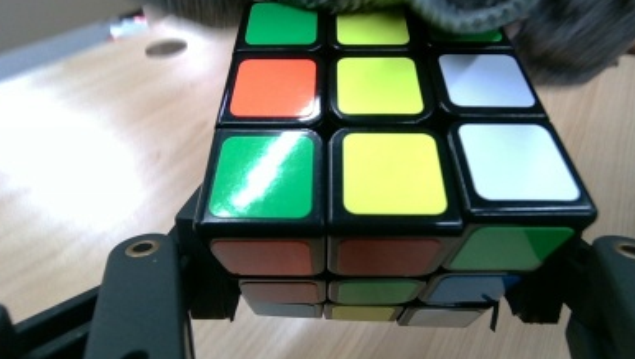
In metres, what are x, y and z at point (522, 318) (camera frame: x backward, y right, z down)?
(-0.083, 0.048, 0.033)

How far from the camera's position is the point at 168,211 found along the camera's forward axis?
237 millimetres

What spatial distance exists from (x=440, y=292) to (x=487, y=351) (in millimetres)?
110

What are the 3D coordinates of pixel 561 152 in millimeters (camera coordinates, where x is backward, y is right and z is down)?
(-64, 45, -5)

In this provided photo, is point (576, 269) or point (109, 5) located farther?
point (109, 5)

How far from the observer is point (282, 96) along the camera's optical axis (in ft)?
0.241

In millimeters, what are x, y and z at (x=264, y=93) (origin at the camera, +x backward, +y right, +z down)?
(-74, -11, -18)

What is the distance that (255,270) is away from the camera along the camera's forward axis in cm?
7.3

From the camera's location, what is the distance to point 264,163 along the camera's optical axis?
6.6 cm

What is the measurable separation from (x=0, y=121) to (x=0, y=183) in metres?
0.101

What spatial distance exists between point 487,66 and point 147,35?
492 millimetres

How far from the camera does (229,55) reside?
0.409 metres

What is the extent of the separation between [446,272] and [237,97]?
56 millimetres

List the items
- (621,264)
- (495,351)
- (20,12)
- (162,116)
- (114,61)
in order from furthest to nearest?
(20,12), (114,61), (162,116), (495,351), (621,264)

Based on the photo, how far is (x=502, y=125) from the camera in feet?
0.221

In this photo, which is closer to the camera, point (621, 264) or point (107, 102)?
point (621, 264)

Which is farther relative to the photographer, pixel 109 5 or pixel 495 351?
pixel 109 5

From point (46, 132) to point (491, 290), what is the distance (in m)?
0.362

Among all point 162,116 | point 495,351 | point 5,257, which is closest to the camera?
point 495,351

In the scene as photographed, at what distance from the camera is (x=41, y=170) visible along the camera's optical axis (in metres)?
0.273

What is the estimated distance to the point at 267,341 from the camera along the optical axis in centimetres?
17.3

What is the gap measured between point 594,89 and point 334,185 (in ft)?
1.238

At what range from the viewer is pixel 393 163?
65 mm
